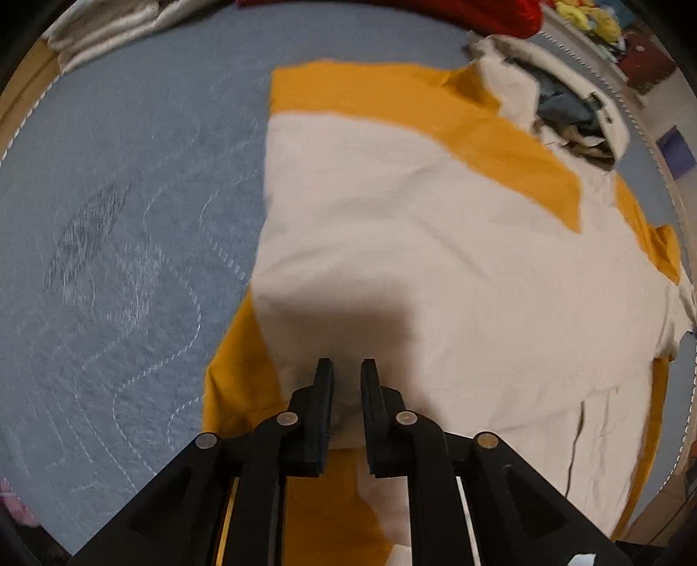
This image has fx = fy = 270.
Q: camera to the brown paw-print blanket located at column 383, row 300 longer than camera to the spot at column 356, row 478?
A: Can't see any brown paw-print blanket
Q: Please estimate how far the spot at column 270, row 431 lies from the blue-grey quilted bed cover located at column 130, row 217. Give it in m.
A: 0.198
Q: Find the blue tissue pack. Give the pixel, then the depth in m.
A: Not found
